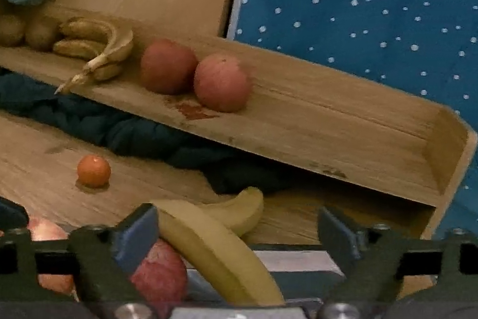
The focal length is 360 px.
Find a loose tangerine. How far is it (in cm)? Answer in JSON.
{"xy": [94, 171], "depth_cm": 31.6}
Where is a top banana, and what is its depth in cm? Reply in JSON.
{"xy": [220, 252], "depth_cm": 20.3}
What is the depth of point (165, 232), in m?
0.22
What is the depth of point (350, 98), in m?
0.41
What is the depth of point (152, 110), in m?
0.36
